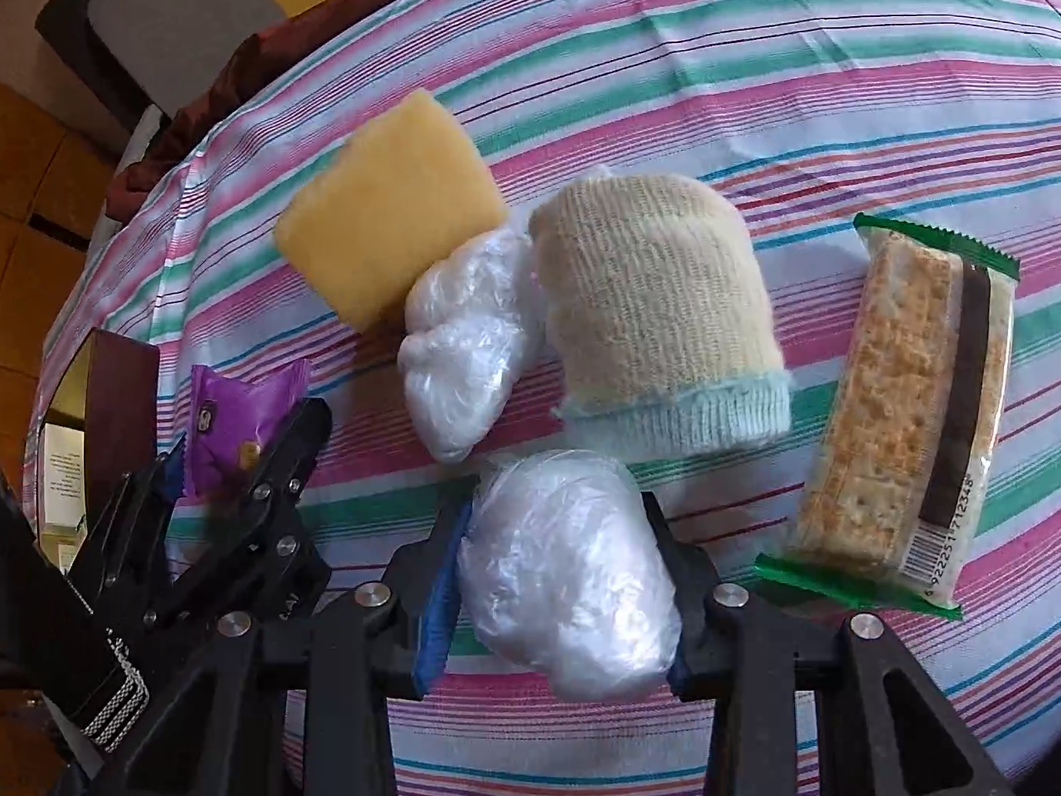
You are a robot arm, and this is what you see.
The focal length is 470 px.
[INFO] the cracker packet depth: 0.088 meters
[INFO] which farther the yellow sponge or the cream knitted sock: the yellow sponge
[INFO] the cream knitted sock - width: 0.053 meters
